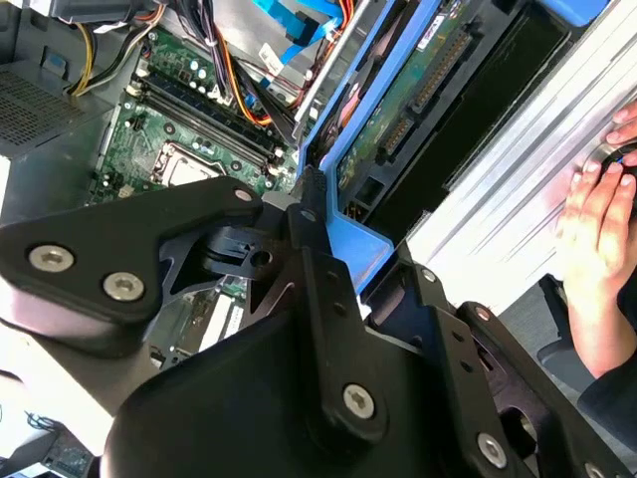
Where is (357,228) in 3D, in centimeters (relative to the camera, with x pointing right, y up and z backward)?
(1.3, 0.2, -12.8)

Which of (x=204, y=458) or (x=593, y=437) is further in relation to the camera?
(x=593, y=437)

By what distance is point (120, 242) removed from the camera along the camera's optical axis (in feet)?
0.249

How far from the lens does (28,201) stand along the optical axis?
32.4 centimetres

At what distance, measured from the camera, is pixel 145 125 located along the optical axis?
1.303ft

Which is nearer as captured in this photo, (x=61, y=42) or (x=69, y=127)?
(x=69, y=127)

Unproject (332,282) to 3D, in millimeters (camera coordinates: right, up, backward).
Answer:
(4, -10, -89)

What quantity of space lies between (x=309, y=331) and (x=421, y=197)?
76mm

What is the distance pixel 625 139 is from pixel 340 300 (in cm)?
43.0

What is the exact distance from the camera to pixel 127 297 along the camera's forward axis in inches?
2.61

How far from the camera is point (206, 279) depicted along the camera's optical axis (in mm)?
104

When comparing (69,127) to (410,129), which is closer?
(410,129)

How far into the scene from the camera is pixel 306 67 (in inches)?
14.09

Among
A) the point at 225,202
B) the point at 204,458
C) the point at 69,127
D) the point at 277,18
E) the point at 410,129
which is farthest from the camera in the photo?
the point at 69,127

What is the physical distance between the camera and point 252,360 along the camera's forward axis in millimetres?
69

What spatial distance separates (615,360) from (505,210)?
1.006 ft

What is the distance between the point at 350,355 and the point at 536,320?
6.017 feet

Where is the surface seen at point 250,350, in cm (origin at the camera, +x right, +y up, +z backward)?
(-1.2, -2.1, -7.1)

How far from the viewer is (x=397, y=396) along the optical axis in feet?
0.251

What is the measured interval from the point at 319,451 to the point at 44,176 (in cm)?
36.2

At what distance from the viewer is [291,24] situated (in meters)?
0.193

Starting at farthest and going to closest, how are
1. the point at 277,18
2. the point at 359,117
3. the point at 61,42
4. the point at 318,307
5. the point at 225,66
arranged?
the point at 61,42
the point at 225,66
the point at 277,18
the point at 359,117
the point at 318,307

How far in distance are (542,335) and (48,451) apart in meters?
2.352
